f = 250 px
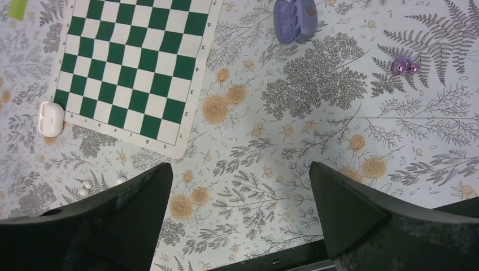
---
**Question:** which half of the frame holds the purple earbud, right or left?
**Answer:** right

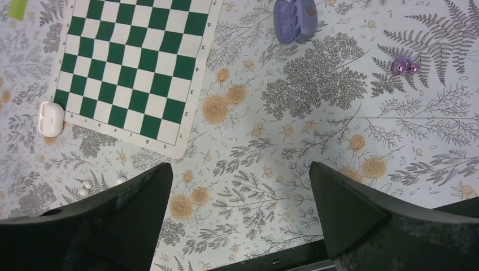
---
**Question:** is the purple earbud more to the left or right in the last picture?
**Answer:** right

